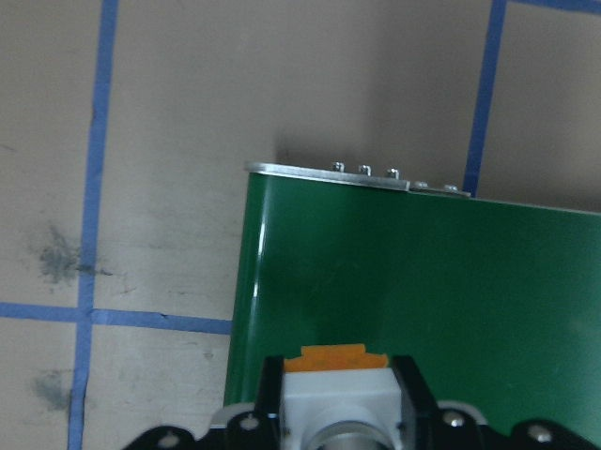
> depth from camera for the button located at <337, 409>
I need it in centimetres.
13.0 cm.
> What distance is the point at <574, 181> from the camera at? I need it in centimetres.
29.6 cm.
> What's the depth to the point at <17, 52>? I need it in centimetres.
26.3 cm.
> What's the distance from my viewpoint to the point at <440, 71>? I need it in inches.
11.1 in.
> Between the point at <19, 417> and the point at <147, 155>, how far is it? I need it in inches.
7.7 in.
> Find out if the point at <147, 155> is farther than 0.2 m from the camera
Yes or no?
Yes.
